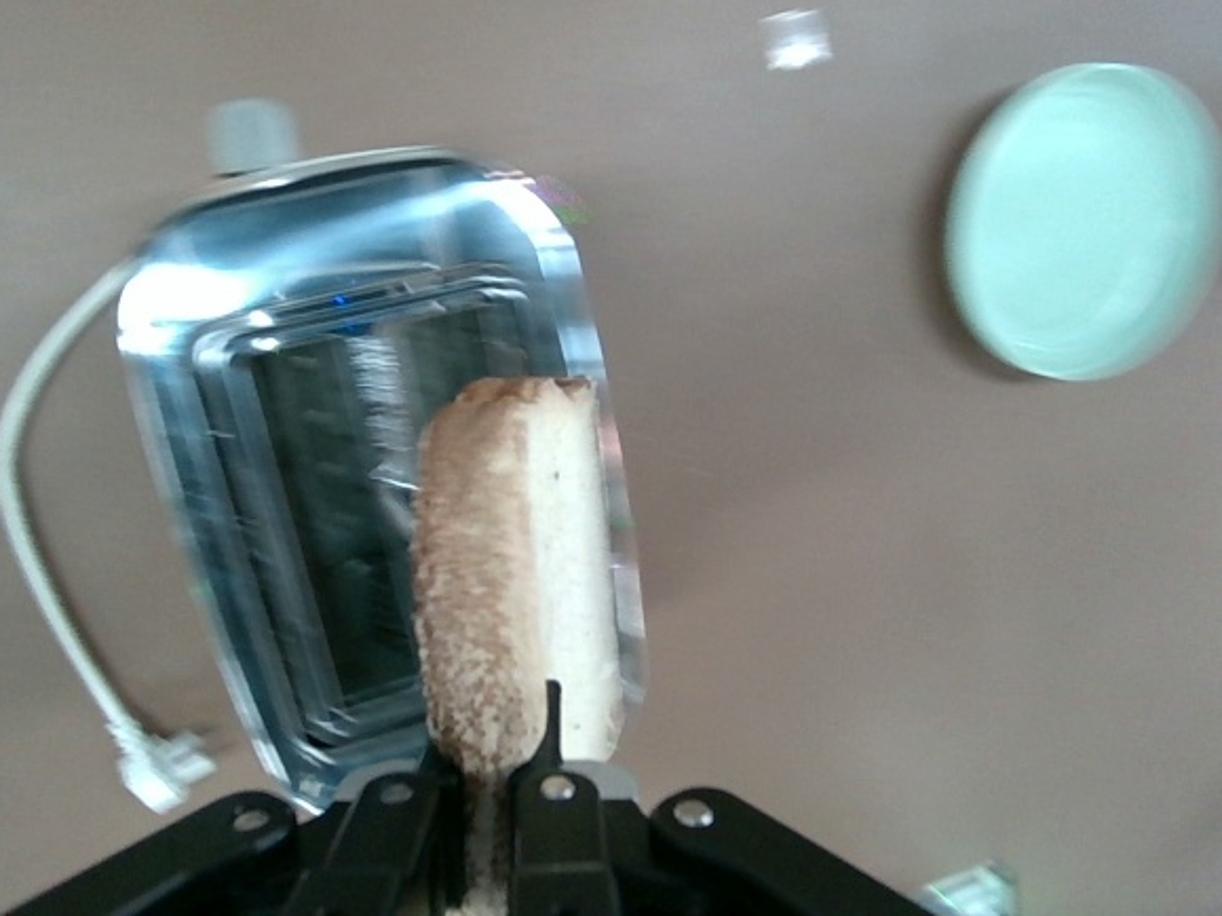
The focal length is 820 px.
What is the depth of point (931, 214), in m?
0.527
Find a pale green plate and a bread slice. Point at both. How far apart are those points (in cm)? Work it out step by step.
Pale green plate: at (1083, 231), depth ≈ 54.7 cm
Bread slice: at (516, 611), depth ≈ 13.7 cm
Difference across the image ≈ 39.7 cm
Depth difference = 54.7 - 13.7 = 41.0 cm
Distance = √(difference across the image² + depth difference²) = √(39.7² + 41.0²) = 57.1 cm
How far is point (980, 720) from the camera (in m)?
0.626
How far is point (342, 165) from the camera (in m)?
0.266
